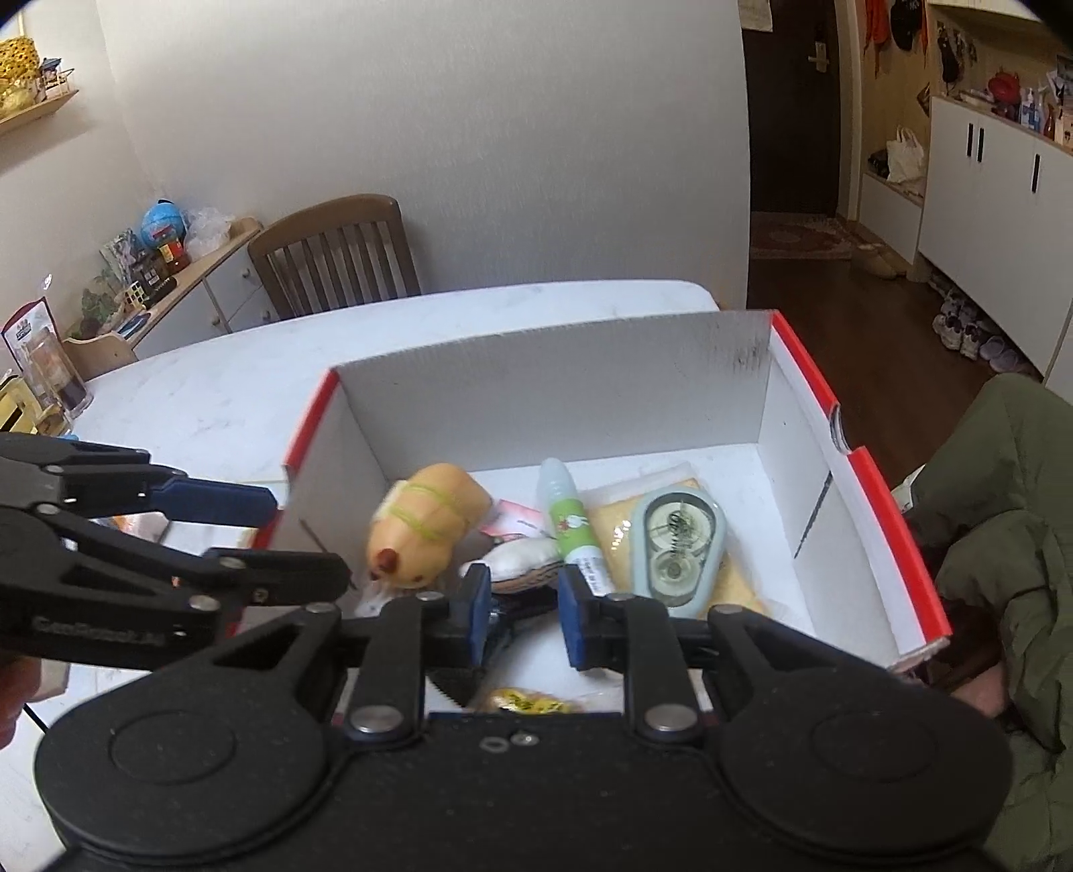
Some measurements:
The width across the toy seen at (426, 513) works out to 4.5 cm.
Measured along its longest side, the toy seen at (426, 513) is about 7.3 cm.
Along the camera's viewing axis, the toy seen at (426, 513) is 25.2 cm out.
